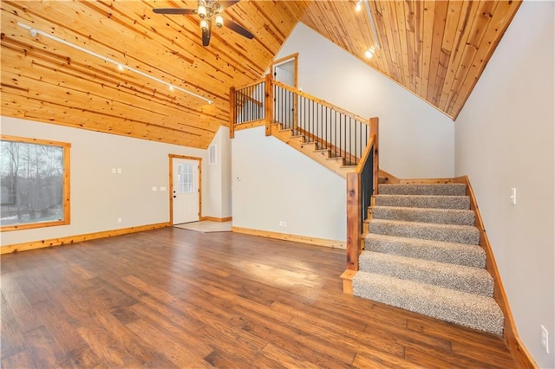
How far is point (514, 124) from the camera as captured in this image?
5.43ft

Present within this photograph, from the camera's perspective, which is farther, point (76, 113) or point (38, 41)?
point (76, 113)

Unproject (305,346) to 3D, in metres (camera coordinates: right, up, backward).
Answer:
(0.21, -1.20, -1.68)

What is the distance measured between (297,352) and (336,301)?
2.69 ft

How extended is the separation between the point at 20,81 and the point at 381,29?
555 cm

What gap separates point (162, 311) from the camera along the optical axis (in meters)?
2.15

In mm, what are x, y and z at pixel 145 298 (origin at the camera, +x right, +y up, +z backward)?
(-1409, -1215, -2398)

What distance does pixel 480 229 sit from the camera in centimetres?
245

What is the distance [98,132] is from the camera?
519 centimetres

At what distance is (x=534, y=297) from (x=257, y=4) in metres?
6.14

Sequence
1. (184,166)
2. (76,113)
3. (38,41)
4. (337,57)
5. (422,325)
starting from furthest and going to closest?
(184,166), (337,57), (76,113), (38,41), (422,325)

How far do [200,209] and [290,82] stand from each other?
16.1 feet

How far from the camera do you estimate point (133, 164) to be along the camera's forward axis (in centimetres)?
582

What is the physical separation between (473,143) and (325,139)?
302 centimetres

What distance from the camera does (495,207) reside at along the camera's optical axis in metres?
2.05

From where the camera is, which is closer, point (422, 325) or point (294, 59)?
point (422, 325)

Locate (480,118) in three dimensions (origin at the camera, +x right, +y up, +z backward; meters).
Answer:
(2.26, 0.74, -2.51)

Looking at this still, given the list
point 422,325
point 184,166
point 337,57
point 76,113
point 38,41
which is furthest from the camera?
point 184,166

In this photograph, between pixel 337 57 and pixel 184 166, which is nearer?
pixel 337 57

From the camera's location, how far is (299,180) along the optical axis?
185 inches

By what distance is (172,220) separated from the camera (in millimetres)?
6641

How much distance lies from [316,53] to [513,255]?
590 centimetres

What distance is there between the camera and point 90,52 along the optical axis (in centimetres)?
358
